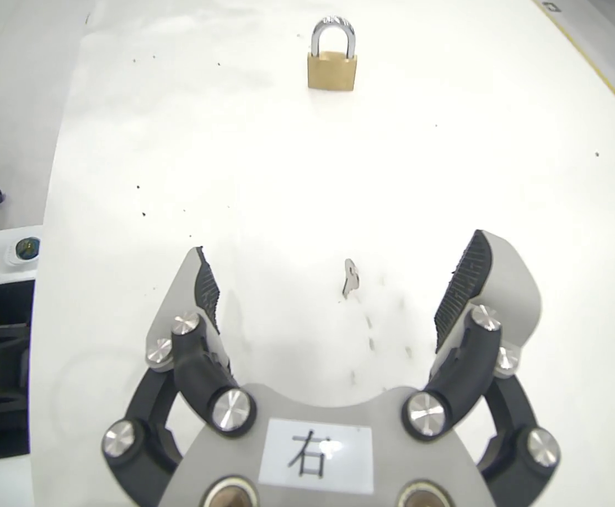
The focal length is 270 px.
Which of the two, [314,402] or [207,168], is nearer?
[314,402]

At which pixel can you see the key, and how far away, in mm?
(352, 279), 189 mm

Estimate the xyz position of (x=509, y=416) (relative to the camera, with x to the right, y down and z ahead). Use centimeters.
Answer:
(5.4, 4.4, 6.8)

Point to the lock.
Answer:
[332,68]

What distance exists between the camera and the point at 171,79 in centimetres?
25.8

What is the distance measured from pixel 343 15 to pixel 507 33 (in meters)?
0.206

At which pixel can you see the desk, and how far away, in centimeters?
(183, 119), 24.0 centimeters

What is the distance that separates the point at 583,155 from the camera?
0.722ft

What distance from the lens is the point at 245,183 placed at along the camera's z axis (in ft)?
0.711

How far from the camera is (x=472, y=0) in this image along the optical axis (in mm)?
294

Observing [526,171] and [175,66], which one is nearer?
[526,171]

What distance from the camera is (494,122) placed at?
232mm

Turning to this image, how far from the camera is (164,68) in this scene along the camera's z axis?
0.866ft

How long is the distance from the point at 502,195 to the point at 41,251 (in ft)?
1.253

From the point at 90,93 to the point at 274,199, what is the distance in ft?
0.805

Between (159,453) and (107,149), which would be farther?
(107,149)

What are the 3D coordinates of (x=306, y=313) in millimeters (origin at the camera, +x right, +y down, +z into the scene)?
(1, 40, 184)

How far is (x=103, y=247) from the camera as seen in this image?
20.5 centimetres

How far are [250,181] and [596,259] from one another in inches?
11.37

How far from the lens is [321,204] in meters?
0.208
